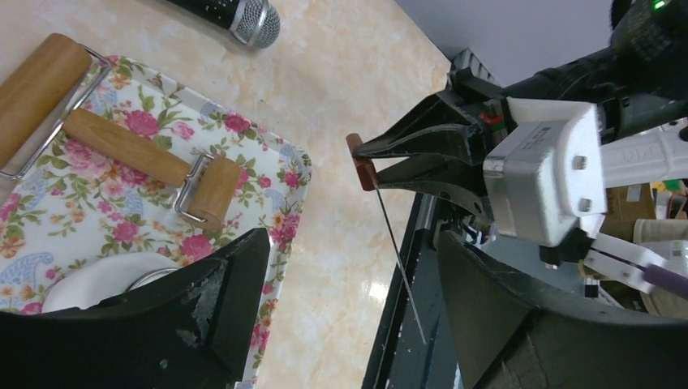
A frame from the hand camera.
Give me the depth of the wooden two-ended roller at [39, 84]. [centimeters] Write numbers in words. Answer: Twenty-five centimetres.
